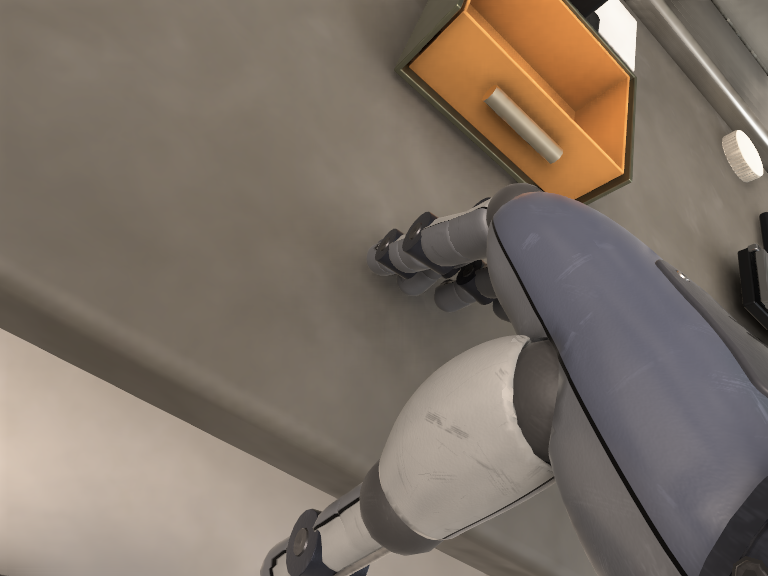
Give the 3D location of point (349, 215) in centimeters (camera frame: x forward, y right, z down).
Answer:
(24.3, -1.5, -3.2)

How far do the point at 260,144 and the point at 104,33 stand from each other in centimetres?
6.7

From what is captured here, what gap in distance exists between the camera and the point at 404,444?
0.110 meters

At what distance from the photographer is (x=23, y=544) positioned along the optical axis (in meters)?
0.735

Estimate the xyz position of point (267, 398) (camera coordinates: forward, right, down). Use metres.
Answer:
(0.192, -0.041, 0.039)

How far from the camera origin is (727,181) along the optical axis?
56.2 centimetres

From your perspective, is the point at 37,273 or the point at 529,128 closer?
the point at 37,273

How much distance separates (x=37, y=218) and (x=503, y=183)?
0.778ft

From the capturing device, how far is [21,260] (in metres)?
0.161

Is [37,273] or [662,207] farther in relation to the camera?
[662,207]

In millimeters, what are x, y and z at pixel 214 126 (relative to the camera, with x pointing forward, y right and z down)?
(216, -67, -63)

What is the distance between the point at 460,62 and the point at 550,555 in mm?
240

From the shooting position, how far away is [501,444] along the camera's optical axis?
96mm

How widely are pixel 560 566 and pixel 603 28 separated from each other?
1.475ft

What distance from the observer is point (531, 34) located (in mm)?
354

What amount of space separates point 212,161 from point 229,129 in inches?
0.72

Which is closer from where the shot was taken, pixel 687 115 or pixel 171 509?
pixel 687 115

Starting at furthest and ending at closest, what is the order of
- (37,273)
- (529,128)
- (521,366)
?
(529,128) > (37,273) > (521,366)

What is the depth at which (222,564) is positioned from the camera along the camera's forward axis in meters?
0.870

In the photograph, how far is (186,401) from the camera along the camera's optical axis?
193mm

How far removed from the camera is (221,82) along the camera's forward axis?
0.740 ft

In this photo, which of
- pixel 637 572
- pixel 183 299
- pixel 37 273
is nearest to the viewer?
pixel 637 572

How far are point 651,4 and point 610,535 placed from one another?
2.039 feet
